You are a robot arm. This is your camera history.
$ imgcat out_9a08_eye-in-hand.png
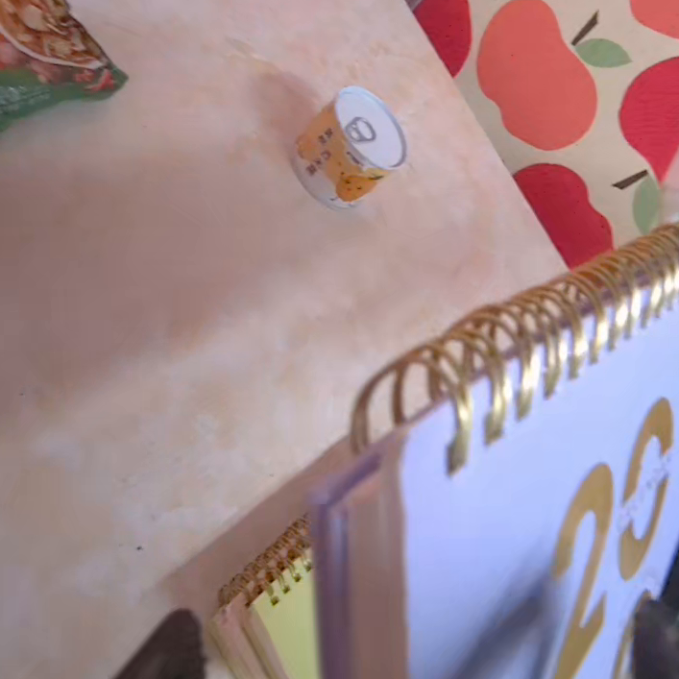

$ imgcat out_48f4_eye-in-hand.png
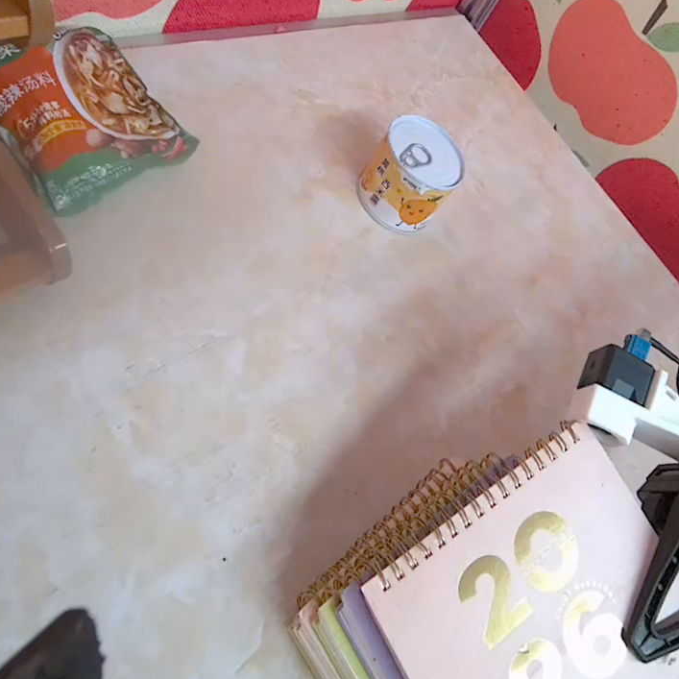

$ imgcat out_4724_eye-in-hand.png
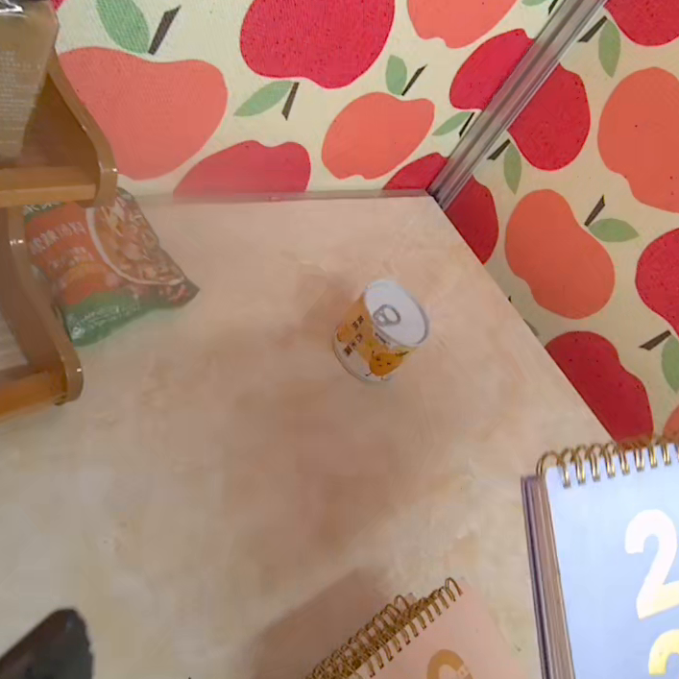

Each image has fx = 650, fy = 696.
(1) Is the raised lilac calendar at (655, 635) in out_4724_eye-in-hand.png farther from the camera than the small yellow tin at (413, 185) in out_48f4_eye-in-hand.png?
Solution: No.
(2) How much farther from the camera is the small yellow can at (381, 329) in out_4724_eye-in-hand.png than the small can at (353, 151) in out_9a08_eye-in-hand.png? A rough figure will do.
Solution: 10 cm.
